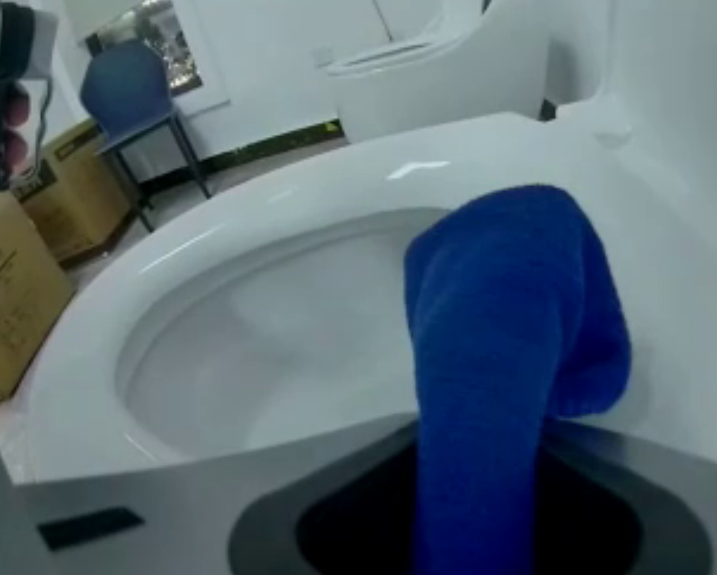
<question>Tell me the distance between the camera and the seat near 703,283. In m, please. Roughly is fine.</question>
<answer>0.11</answer>
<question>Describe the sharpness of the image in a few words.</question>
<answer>Somewhat soft and blurry</answer>
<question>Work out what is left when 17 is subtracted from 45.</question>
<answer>Subtracting 17 from 45 leaves 28.</answer>
<question>How far away does the cloth near 504,310 sit from the point where this was shot in m? Roughly is fine.</question>
<answer>0.08</answer>
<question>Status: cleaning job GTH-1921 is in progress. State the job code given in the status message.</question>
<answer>GTH-1921</answer>
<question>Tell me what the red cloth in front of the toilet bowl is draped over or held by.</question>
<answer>The cloth is blue, not red, and it appears to be held by the gripper at the bottom of the view.</answer>
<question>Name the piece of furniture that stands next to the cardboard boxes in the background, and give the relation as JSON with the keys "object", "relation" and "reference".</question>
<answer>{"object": "chair", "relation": "next to", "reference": "cardboard boxes"}</answer>
<question>Am I right that the surface at 495,307 is closer to the camera than the surface at 250,295, or not? True or false?</question>
<answer>True</answer>
<question>What is the depth value of the surface at 696,67 in m? Roughly is fine.</question>
<answer>0.13</answer>
